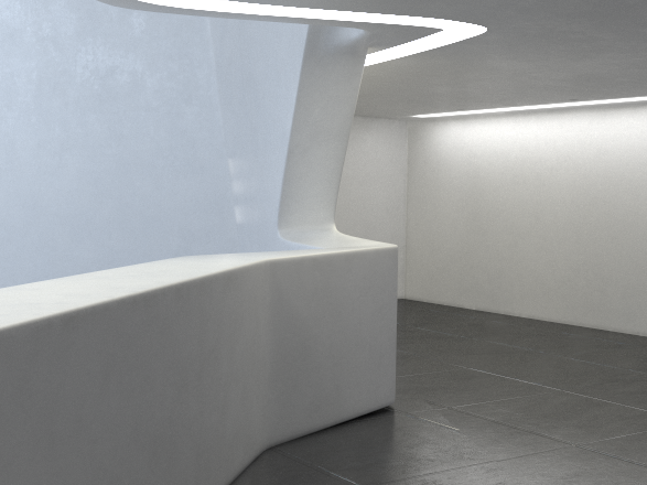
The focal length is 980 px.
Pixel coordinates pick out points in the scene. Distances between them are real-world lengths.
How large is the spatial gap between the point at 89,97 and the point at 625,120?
28.6 ft

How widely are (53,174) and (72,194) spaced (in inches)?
20.3

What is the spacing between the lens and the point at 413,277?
68.3 feet

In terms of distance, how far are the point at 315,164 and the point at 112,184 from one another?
191 inches

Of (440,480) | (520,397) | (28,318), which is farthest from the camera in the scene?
(520,397)

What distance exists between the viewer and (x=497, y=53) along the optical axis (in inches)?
426

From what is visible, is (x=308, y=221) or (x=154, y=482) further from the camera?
(x=308, y=221)

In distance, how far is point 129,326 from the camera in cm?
564

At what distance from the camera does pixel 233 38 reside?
13.3 metres

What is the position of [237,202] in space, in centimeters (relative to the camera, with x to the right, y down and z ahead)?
(-121, -58, 1405)

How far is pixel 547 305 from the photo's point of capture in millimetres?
17574

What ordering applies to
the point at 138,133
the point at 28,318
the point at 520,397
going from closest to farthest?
1. the point at 28,318
2. the point at 520,397
3. the point at 138,133

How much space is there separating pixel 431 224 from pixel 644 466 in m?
12.4

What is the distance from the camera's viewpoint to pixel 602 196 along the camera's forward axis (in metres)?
16.4

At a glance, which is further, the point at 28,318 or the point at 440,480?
the point at 440,480

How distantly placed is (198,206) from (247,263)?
22.0 ft

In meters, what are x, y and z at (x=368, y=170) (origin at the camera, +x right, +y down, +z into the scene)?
(0.95, -1.51, 20.44)

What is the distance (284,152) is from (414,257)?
9.50 meters

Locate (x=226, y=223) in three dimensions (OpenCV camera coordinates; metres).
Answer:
(-1.39, -0.28, 14.35)

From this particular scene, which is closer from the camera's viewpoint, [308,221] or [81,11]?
[308,221]

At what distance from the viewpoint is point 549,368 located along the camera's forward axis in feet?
41.8

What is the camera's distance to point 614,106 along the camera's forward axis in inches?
635

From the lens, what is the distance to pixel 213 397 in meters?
7.21
